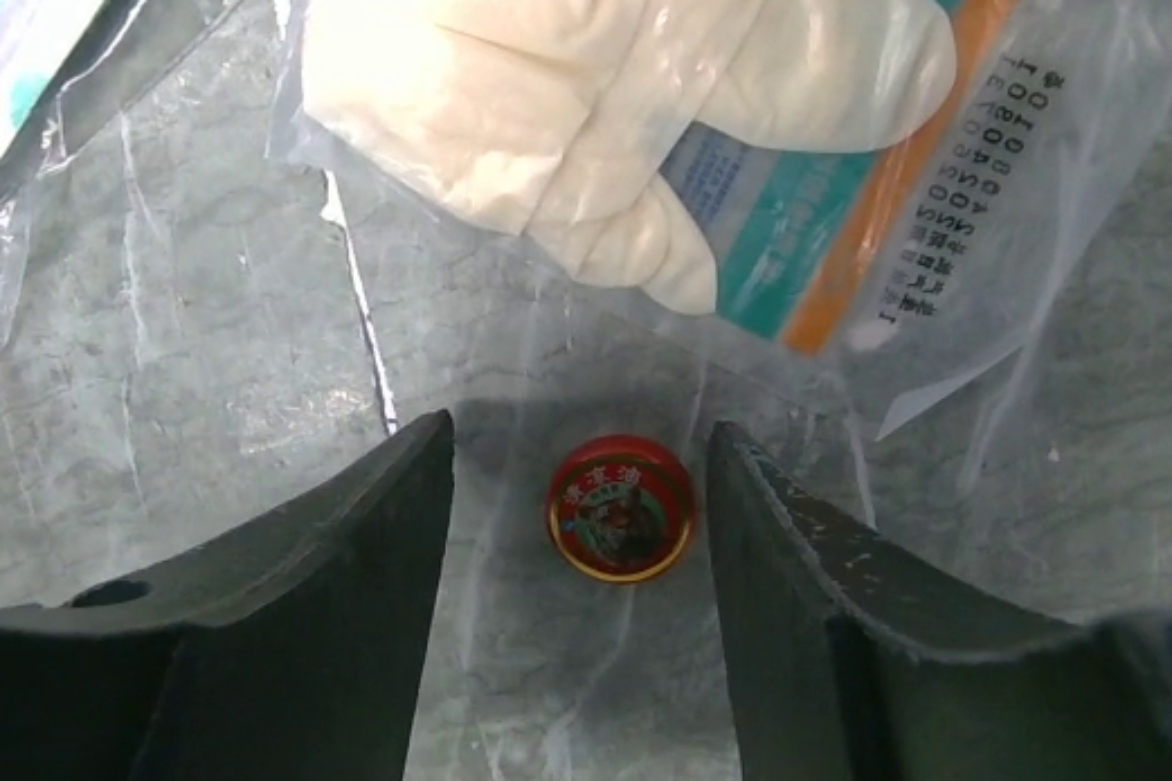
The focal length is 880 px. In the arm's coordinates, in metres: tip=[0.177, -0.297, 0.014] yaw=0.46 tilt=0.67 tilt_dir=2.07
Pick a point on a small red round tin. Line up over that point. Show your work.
Small red round tin: at (621, 512)
Where the gripper would land: (580, 429)
Gap right in the image ~ 0.008 m
Gap up in the image ~ -0.013 m
Image right, in the arm's axes = (cos(yaw), sin(yaw)) = (cos(0.46), sin(0.46)) = (0.896, 0.444)
Image up, in the arm's axes = (-sin(yaw), cos(yaw)) = (-0.444, 0.896)
Move = gap right * image right + gap up * image up = 0.008 * (0.896, 0.444) + (-0.013) * (-0.444, 0.896) = (0.013, -0.008) m
New position = tip + move = (0.177, -0.297) + (0.013, -0.008) = (0.190, -0.305) m
Distance to move = sqrt(0.013**2 + (-0.008)**2) = 0.015 m
Already lined up (within 0.02 m)? 0.015 < 0.02, so yes
